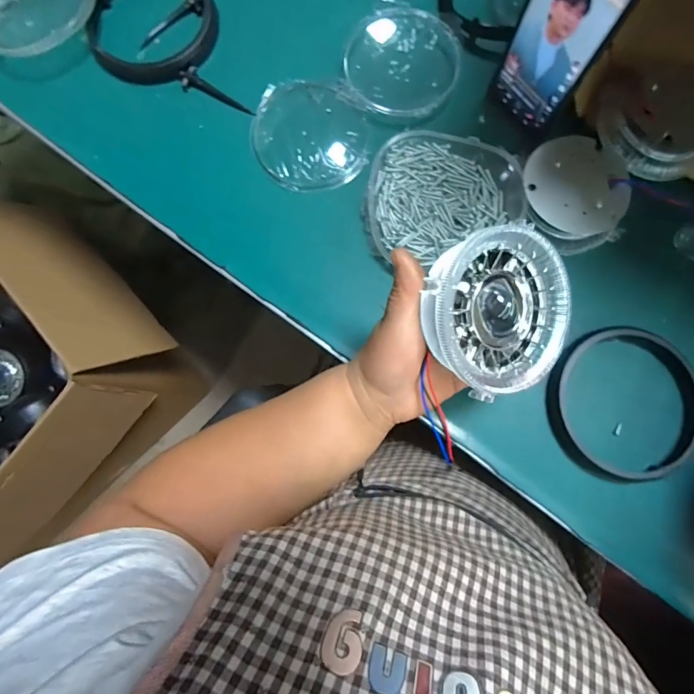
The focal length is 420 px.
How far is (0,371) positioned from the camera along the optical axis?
36.88 inches

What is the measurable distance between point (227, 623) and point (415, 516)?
0.518 feet

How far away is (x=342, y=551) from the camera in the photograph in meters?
0.264

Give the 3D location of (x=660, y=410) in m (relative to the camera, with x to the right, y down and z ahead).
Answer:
(0.291, 0.058, 0.362)

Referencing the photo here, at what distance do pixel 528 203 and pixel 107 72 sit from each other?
45.7cm

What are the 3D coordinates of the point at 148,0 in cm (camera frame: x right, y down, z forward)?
(-21.5, -38.2, 45.2)

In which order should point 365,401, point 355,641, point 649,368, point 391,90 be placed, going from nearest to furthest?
1. point 355,641
2. point 365,401
3. point 649,368
4. point 391,90

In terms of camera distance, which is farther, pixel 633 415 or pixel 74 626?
pixel 633 415

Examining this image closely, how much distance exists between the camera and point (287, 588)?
0.796ft

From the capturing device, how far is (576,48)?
0.301 m

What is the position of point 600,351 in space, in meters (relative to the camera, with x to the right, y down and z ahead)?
(0.237, 0.003, 0.365)

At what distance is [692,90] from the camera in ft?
1.164

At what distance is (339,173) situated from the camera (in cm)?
41.2

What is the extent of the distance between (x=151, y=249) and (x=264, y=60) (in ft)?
1.789

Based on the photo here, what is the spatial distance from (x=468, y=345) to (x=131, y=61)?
456mm

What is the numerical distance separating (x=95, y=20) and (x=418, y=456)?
580 mm

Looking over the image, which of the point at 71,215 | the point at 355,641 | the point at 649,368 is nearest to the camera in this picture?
the point at 355,641

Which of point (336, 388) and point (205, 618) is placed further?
point (336, 388)

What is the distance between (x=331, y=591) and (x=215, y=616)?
0.059 metres

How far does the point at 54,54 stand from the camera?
1.466ft

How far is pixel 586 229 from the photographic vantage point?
1.158ft

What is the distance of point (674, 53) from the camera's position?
0.429 m

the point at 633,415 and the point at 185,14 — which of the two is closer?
the point at 633,415
